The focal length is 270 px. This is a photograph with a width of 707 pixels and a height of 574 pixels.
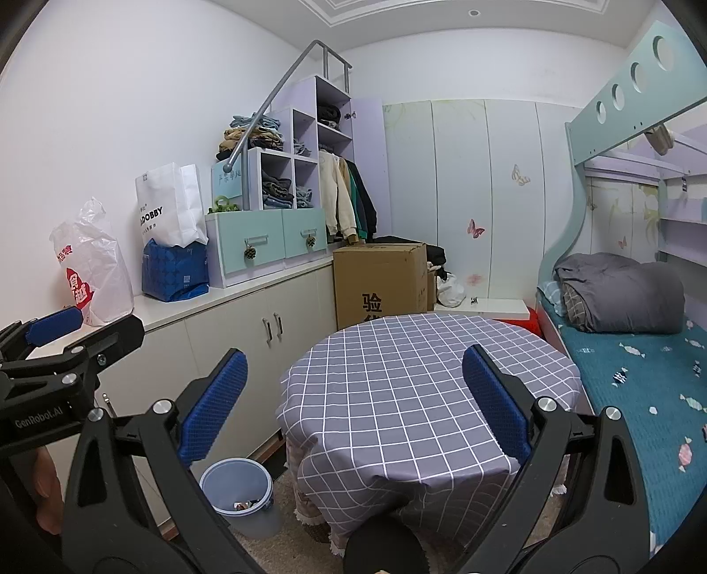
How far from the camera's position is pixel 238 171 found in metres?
1.155

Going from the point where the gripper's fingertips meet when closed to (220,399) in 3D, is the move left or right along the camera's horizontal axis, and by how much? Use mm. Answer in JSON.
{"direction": "left", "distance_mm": 51}

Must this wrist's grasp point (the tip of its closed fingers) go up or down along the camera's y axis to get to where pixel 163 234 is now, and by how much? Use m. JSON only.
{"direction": "up", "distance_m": 0.173}

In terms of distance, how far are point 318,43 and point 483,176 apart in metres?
1.526

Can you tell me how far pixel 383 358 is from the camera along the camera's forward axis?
556 mm

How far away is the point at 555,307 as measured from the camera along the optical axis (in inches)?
51.73

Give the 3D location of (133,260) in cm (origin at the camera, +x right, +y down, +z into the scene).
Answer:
(-95.7, -5.3, 88.9)

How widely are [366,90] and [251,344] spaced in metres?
2.051

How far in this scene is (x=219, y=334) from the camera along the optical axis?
0.835 meters

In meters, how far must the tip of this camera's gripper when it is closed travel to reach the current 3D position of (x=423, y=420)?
0.306

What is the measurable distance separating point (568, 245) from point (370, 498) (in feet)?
6.365

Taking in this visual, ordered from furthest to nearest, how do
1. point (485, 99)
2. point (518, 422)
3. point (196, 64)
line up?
point (485, 99) > point (196, 64) > point (518, 422)

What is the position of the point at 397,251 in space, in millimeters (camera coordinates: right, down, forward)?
(205, -100, 1305)

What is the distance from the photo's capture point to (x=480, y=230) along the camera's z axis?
1755 mm

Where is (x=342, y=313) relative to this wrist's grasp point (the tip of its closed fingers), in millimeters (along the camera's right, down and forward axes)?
(-69, 190, 1375)

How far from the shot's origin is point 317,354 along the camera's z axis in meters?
0.587

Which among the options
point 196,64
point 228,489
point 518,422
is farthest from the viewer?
point 196,64

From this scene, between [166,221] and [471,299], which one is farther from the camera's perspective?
[471,299]

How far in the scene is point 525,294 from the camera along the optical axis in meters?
1.687

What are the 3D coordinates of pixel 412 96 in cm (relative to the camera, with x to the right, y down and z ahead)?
(44.2, -135.6, 174.4)

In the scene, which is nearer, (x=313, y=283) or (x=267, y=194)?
(x=267, y=194)

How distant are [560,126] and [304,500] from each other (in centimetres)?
235.7

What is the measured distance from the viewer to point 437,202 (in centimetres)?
184.6

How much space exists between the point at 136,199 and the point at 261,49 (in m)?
1.399

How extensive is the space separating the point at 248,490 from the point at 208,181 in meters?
1.440

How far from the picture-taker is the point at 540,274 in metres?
1.604

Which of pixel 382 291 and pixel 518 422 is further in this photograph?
pixel 382 291
